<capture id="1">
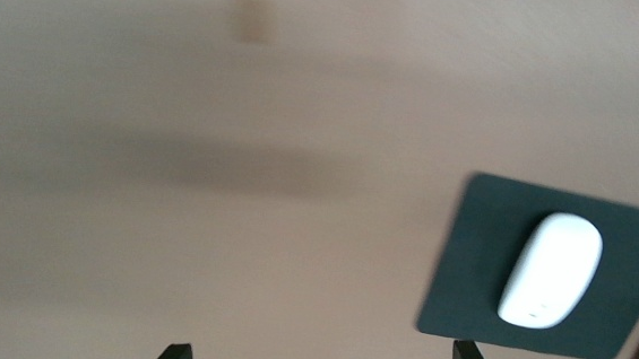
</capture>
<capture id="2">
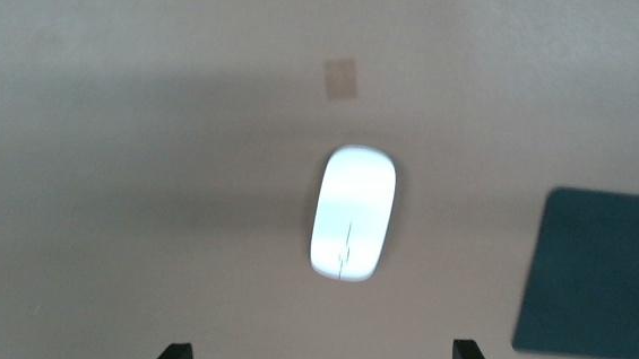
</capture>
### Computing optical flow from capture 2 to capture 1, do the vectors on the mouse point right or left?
right

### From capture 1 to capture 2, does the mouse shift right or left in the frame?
left

